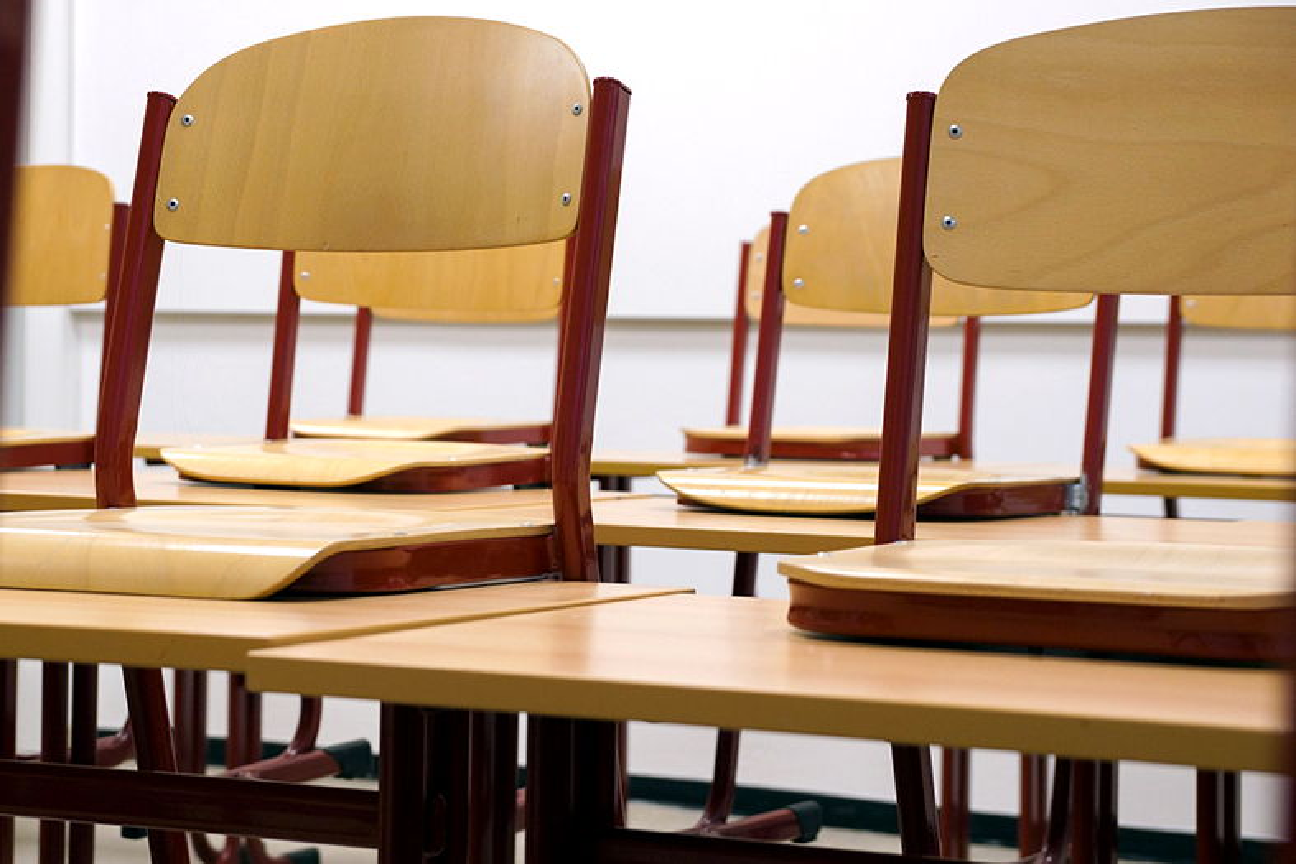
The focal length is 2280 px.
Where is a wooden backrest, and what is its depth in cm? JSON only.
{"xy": [382, 191], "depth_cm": 199.0}
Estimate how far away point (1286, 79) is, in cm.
172.0
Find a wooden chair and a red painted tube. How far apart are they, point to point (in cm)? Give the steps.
Wooden chair: pixel (860, 285), depth ≈ 295.6 cm
Red painted tube: pixel (587, 329), depth ≈ 179.8 cm
Difference across the image ≈ 34.1 cm
Depth difference = 295.6 - 179.8 = 115.8 cm
Distance = √(difference across the image² + depth difference²) = √(34.1² + 115.8²) = 120.7 cm
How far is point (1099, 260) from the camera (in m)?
1.806
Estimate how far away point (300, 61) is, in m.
2.011
